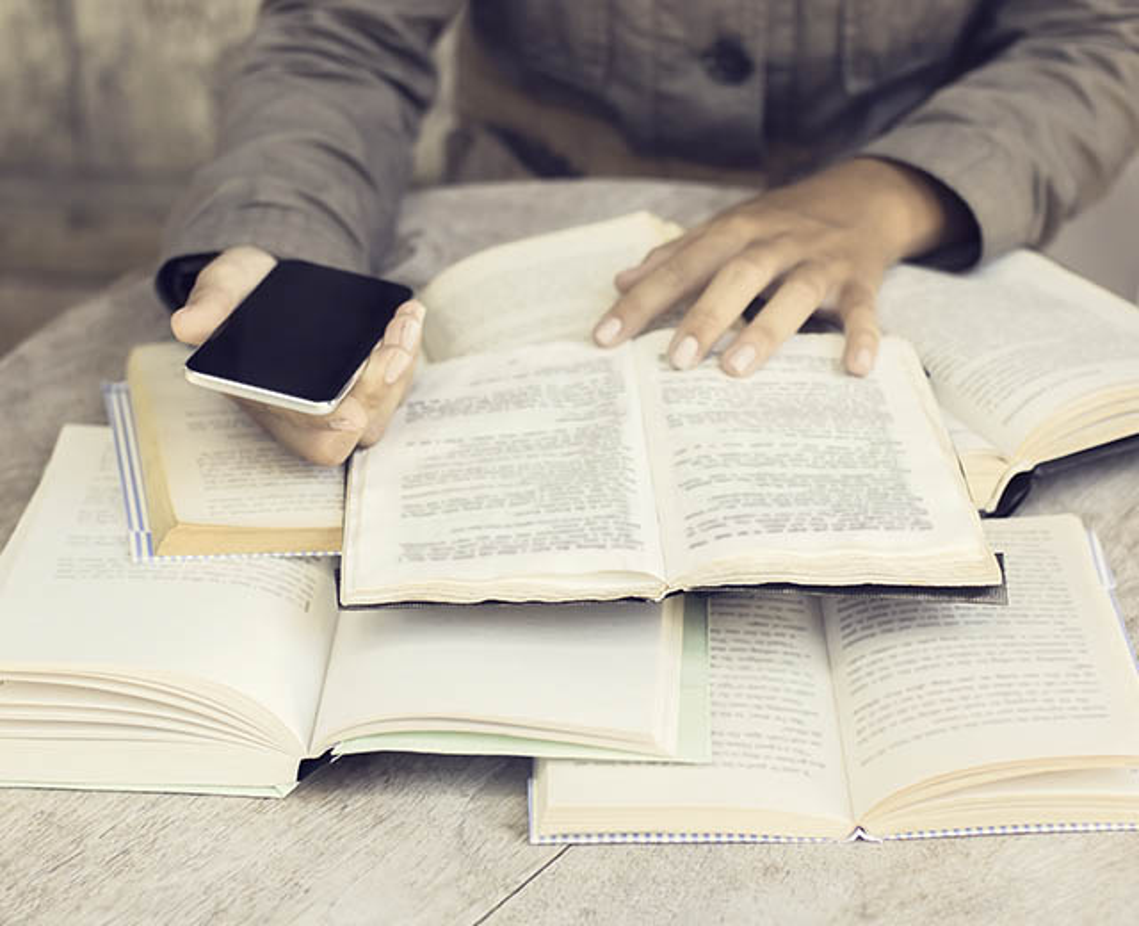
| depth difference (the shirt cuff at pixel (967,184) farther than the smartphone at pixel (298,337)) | 18 cm |
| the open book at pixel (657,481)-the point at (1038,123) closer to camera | the open book at pixel (657,481) |
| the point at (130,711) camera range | 75 cm |
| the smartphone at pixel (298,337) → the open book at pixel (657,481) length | 16 cm |
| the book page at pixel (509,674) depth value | 75 cm |
